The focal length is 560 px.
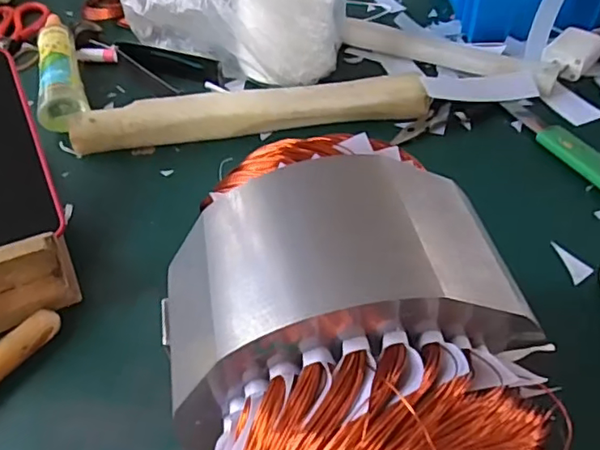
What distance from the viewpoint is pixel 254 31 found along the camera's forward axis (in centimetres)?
51.8

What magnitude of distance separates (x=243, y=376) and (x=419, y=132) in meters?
0.364

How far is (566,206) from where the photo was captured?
456 mm

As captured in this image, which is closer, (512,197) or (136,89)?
(512,197)

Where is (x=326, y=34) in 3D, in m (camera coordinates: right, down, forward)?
(0.026, -0.187, 0.556)

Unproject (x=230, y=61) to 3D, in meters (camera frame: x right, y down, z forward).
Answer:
(-0.075, -0.176, 0.599)

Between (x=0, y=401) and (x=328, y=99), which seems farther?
(x=328, y=99)

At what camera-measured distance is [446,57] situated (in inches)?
22.72

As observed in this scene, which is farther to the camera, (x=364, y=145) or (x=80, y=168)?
(x=80, y=168)

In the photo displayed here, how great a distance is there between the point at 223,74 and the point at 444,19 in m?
0.262

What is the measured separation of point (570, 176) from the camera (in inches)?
18.76

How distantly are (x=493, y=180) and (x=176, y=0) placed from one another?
0.320m

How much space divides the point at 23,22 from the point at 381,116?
486 millimetres

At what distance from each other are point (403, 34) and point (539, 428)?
0.493 metres

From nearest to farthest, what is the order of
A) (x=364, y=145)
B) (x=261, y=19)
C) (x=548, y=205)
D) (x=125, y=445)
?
(x=364, y=145) < (x=125, y=445) < (x=548, y=205) < (x=261, y=19)

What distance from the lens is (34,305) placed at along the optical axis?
392mm

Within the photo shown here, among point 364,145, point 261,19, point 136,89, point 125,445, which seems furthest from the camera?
point 136,89

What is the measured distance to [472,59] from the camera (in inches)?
22.34

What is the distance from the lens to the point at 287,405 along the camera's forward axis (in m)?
0.194

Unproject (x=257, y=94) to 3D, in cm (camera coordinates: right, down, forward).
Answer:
(-4.0, -12.3, 52.6)

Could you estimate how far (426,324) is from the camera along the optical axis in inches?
8.08

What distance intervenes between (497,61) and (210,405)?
0.468 m

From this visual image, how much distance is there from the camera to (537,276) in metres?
0.421
